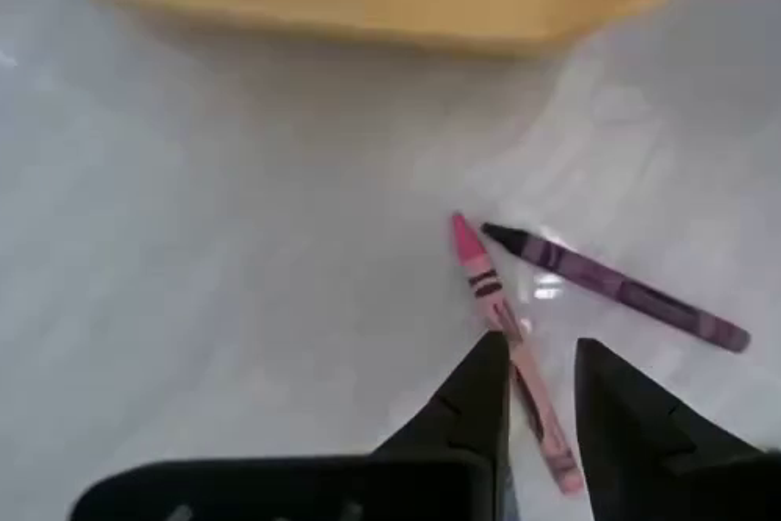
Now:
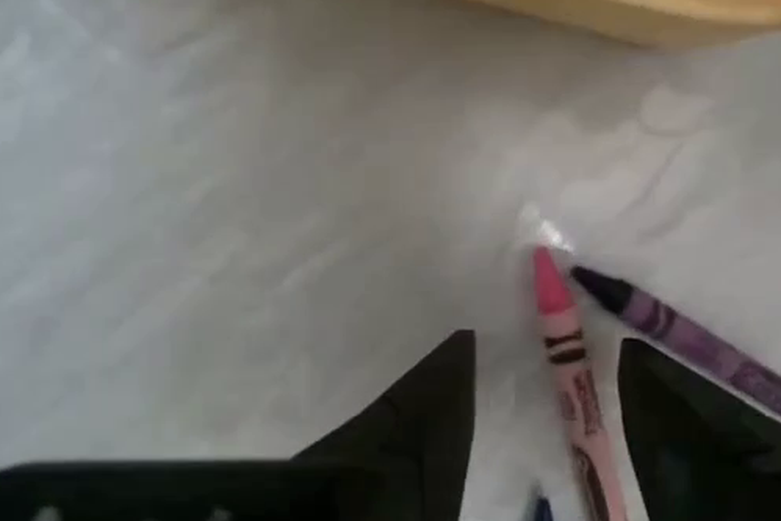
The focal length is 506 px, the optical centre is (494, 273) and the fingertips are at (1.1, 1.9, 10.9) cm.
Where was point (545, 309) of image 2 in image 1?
[464, 256]
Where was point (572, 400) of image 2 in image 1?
[494, 322]
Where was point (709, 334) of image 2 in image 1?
[595, 263]
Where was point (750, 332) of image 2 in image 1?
[631, 259]
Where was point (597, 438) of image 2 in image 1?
[519, 351]
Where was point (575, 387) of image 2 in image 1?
[494, 312]
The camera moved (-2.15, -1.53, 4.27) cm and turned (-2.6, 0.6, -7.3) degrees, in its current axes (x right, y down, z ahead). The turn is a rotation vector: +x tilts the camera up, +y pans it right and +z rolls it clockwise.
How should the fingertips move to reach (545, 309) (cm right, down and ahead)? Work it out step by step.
Same point in image 1: (464, 256)
Lens distortion: small
With the camera's turn undone = (464, 256) rotated by (2.6, -0.6, 7.3) degrees = (462, 229)
Parallax in x = 462 − 545 = -83 px
Pixels from centre = 462 − 494 = -32 px
Depth = (focal length × move right − pixels from centre × move ahead) ÷ parallax = (506 × (-2.15) − (-32) × 4.27) ÷ (-83) = (-1087.9 − (-136.64)) ÷ (-83) = -951.26 ÷ (-83) = 11.5 cm
Right of the camera = (x − centre x) × depth ÷ focal length = (545 − 494) × 11.5 ÷ 506 = 1.2 cm
Down from the camera = (y − centre y) × depth ÷ focal length = (309 − 273) × 11.5 ÷ 506 = 0.8 cm
Offset = (right, down, depth) − fingertips = (1.2, 0.8, 11.5) − (1.1, 1.9, 10.9) = (0.1, -1.1, 0.6) cm
Would closing now pinch that exact spot? maybe
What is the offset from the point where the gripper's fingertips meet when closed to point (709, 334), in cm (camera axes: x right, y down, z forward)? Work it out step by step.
Same point in image 1: (595, 263)
Lens distortion: small
With the camera's turn undone = (595, 263) rotated by (2.6, -0.6, 7.3) degrees = (592, 253)
Parallax in x = 592 − 709 = -117 px
Pixels from centre = 592 − 494 = 98 px
Depth = (focal length × move right − pixels from centre × move ahead) ÷ parallax = (506 × (-2.15) − 98 × 4.27) ÷ (-117) = (-1087.9 − 418.46) ÷ (-117) = -1506.36 ÷ (-117) = 12.9 cm
Right of the camera = (x − centre x) × depth ÷ focal length = (709 − 494) × 12.9 ÷ 506 = 5.5 cm
Down from the camera = (y − centre y) × depth ÷ focal length = (334 − 273) × 12.9 ÷ 506 = 1.6 cm
Offset = (right, down, depth) − fingertips = (5.5, 1.6, 12.9) − (1.1, 1.9, 10.9) = (4.4, -0.3, 2.0) cm
Would closing now pinch that exact spot? no
